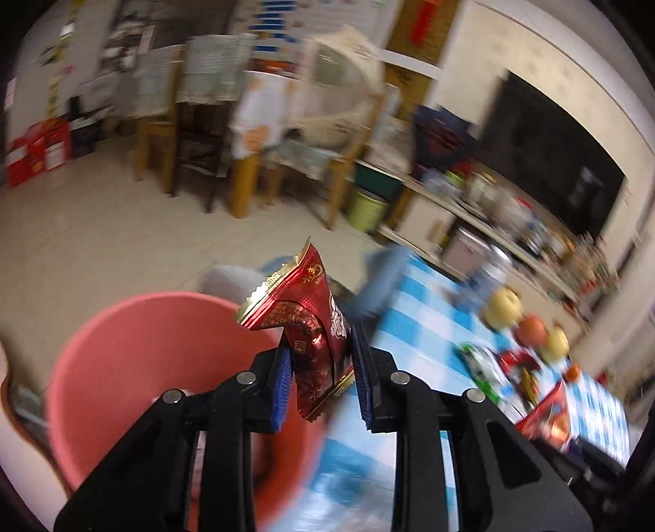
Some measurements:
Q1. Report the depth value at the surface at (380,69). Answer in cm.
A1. I'd estimate 94.6 cm.

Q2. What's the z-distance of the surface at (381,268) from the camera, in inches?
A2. 17.2 in, roughly.

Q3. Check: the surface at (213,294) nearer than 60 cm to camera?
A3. Yes.

